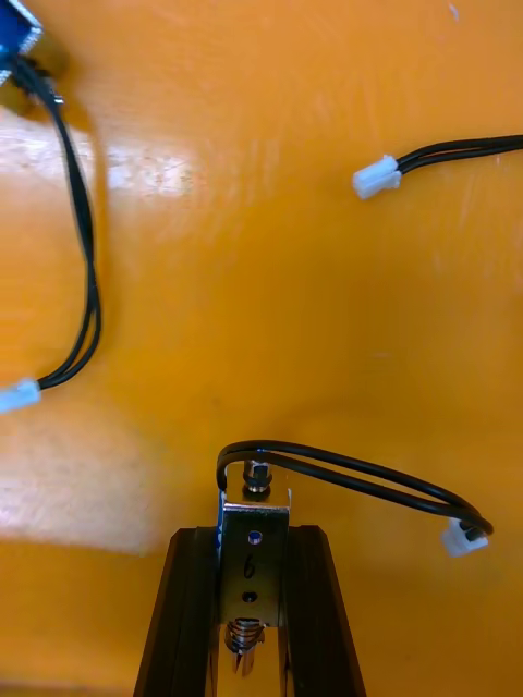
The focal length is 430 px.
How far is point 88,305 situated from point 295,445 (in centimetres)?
5.7

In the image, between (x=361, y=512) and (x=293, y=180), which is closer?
(x=293, y=180)

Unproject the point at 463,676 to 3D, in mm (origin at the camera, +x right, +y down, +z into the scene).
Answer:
(65, 104, 130)

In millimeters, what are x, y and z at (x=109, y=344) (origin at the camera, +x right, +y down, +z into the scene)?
(-33, 2, 99)

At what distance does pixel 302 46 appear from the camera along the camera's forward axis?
84mm

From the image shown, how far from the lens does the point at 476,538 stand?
115 mm

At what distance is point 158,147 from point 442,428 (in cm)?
9.4

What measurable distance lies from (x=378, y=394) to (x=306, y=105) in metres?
0.067

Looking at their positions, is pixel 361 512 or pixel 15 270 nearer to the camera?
pixel 15 270

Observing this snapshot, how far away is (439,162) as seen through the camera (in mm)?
90

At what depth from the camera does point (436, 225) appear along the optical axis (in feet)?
0.307

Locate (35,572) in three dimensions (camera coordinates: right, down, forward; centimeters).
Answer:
(-5.9, 6.4, 11.6)

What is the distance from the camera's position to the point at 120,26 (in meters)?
0.082

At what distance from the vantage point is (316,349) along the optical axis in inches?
3.96

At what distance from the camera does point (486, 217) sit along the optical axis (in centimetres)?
9.3

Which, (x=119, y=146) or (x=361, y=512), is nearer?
(x=119, y=146)

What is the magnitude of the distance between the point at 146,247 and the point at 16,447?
6.0 centimetres

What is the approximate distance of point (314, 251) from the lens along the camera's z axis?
0.095 meters

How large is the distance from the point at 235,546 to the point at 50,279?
0.070 meters

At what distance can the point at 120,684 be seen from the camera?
0.420 ft

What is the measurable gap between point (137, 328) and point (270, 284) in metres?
0.032
